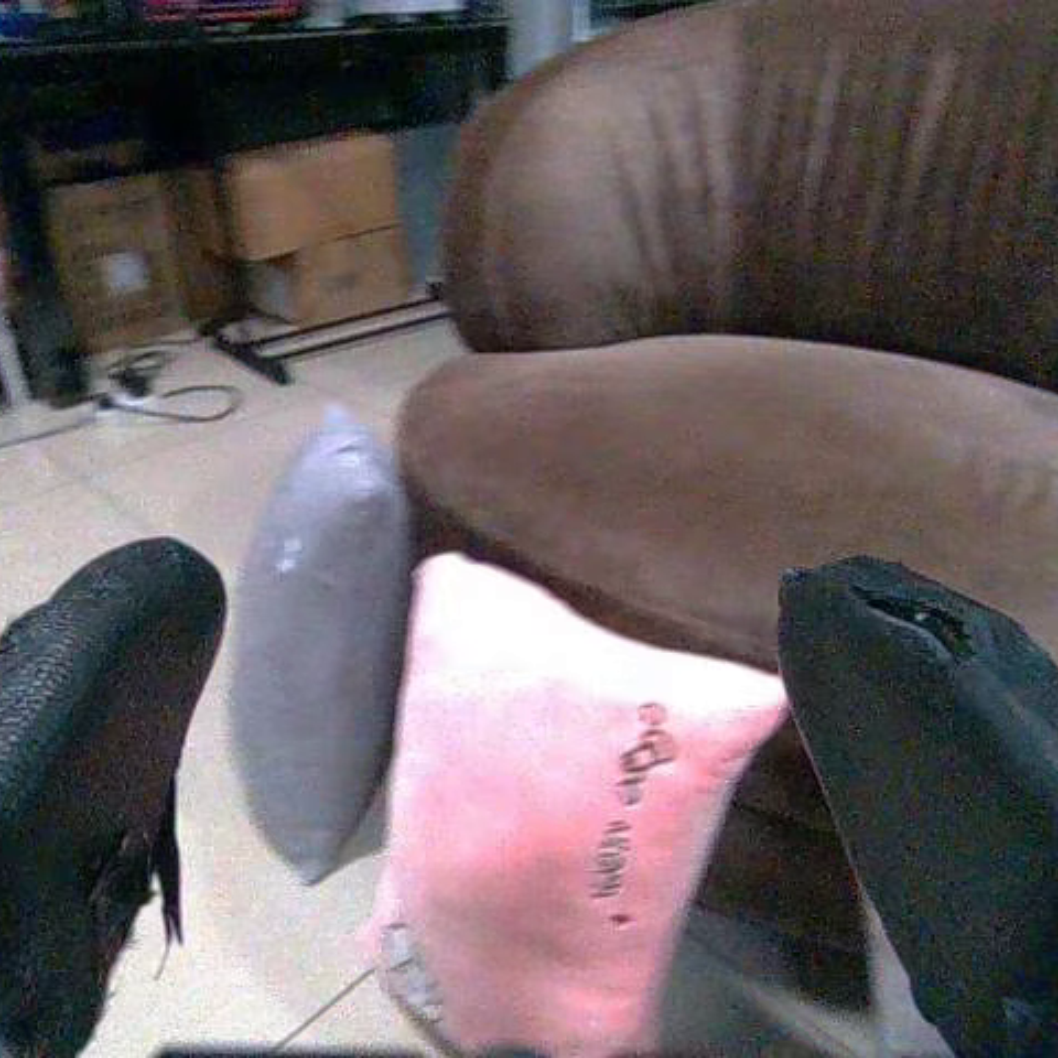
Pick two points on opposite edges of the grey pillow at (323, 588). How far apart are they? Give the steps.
Physical span ~ 44.2 cm
Edge pixels: (293, 867), (343, 414)
Apparent span = sqrt((343 - 293)**2 + (867 - 414)**2) = 456 px
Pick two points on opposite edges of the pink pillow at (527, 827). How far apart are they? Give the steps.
Physical span ~ 22.5 cm
Edge pixels: (395, 776), (693, 891)
Apparent span = sqrt((693 - 395)**2 + (891 - 776)**2) = 319 px
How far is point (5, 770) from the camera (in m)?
0.061
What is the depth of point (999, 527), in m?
0.585
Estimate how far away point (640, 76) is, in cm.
95.5
